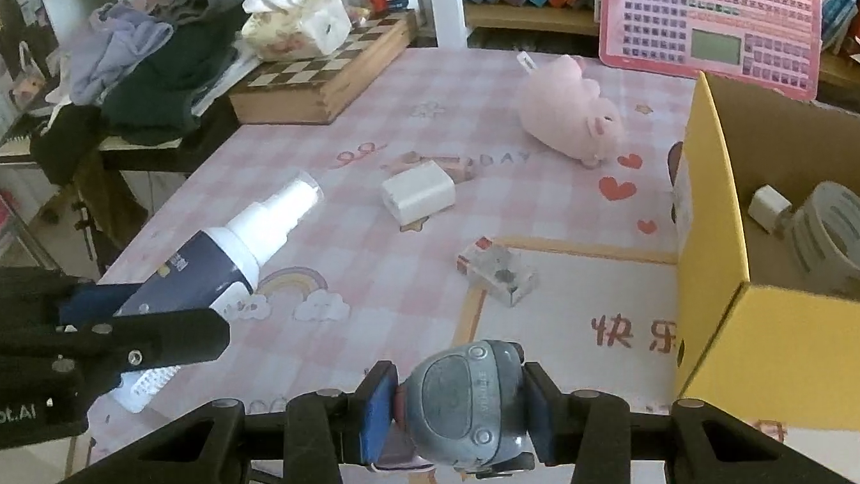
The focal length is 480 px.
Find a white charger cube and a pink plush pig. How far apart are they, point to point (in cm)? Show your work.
White charger cube: pixel (418, 192), depth: about 38.2 cm
Pink plush pig: pixel (567, 109), depth: about 40.4 cm
Difference in the image plane: about 15.2 cm
Depth difference = 40.4 - 38.2 = 2.2 cm
Total distance = sqrt(difference in the image plane^2 + depth difference^2) = sqrt(15.2^2 + 2.2^2) = 15.4 cm
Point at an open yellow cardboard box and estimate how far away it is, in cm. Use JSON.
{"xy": [810, 346], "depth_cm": 17.9}
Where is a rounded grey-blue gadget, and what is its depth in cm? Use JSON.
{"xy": [465, 403], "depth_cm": 12.4}
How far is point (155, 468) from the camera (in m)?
0.059
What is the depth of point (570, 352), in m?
0.296
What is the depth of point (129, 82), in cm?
55.6
